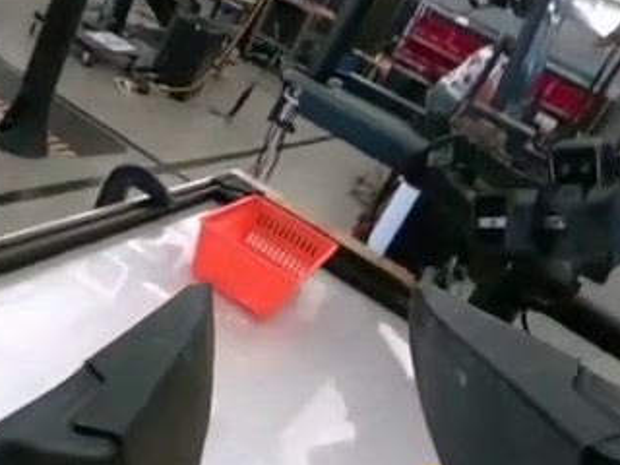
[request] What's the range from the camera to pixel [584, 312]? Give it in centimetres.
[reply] The camera is 102.2 centimetres from pixel [584, 312].
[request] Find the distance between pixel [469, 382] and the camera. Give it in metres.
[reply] Maybe 0.086 metres.
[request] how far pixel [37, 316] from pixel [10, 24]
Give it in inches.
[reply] Around 167.2 inches.
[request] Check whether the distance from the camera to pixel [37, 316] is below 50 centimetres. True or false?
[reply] True.
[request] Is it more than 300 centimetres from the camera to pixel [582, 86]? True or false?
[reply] True.
